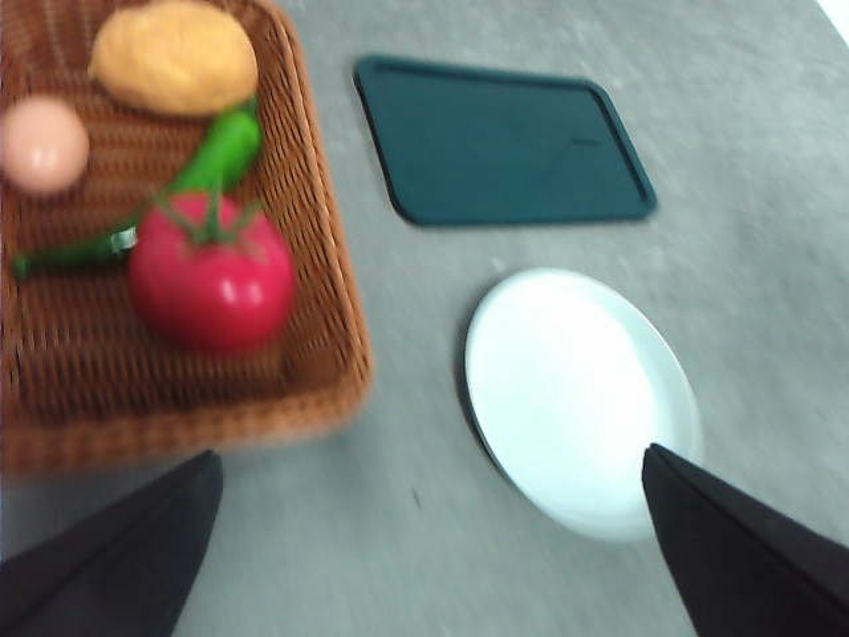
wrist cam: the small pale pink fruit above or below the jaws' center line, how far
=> 46 mm up
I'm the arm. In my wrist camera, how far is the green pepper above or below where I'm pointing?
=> 35 mm up
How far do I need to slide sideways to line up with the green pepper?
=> 129 mm to the left
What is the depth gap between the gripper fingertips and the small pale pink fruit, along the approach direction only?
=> 215 mm
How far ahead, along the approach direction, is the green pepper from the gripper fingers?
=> 257 mm
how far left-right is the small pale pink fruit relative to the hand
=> 200 mm to the left
